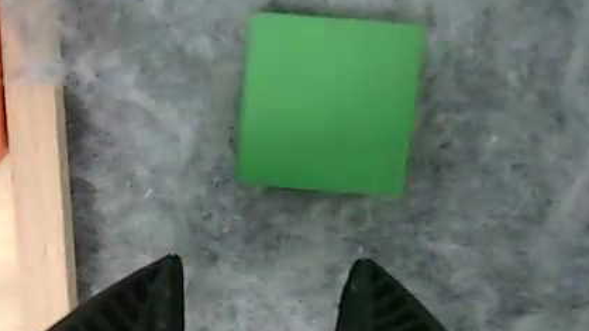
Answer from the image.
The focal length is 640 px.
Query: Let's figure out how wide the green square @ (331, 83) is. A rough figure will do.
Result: About 4cm.
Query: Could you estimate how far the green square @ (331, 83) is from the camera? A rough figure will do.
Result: About 14cm.
